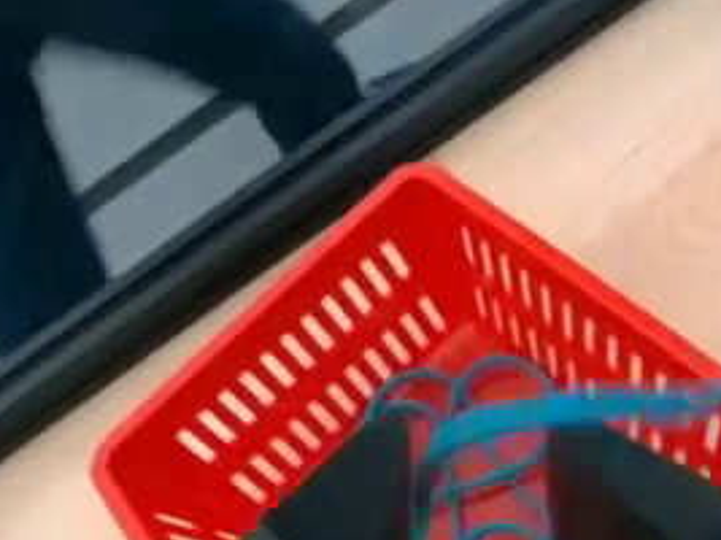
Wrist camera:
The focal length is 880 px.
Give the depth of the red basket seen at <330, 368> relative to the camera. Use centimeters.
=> approx. 23.6 centimeters
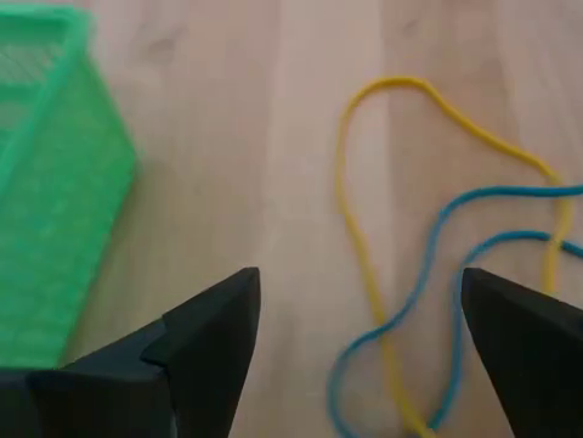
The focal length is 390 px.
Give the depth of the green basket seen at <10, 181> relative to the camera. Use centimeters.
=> approx. 9.7 centimeters
